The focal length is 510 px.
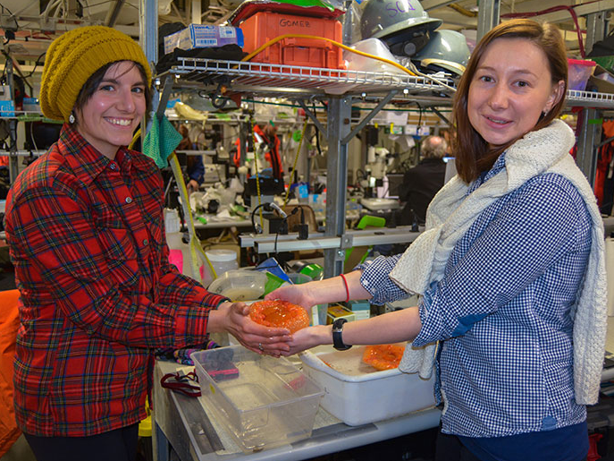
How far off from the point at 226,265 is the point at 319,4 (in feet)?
4.46

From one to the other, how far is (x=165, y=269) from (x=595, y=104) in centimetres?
271

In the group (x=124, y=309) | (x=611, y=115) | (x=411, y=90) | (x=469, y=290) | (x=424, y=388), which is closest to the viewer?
(x=469, y=290)

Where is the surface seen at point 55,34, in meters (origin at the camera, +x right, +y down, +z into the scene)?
(-2.35, -1.83, 4.87)

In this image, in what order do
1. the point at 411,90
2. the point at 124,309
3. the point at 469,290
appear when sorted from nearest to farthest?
the point at 469,290
the point at 124,309
the point at 411,90

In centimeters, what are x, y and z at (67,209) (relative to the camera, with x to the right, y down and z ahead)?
(-67, -6, 145)

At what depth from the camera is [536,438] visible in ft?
4.41

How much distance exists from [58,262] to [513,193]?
1237mm

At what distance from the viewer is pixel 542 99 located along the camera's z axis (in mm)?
1405

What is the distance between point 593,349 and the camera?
52.7 inches

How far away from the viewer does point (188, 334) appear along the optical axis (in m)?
1.63

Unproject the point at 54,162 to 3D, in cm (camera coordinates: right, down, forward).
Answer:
(-73, -20, 150)

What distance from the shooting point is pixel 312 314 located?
2.16 meters

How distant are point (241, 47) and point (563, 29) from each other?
4824mm

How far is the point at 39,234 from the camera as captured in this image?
1.42 meters

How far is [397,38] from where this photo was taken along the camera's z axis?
8.01ft

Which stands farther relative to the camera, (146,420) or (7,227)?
(146,420)

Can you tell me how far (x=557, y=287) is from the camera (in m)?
1.31

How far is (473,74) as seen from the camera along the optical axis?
5.00 ft

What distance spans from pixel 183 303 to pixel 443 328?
3.18 ft

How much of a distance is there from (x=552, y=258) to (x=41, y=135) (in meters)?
4.94

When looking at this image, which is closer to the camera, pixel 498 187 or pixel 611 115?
pixel 498 187

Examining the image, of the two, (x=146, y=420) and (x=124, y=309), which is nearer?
(x=124, y=309)
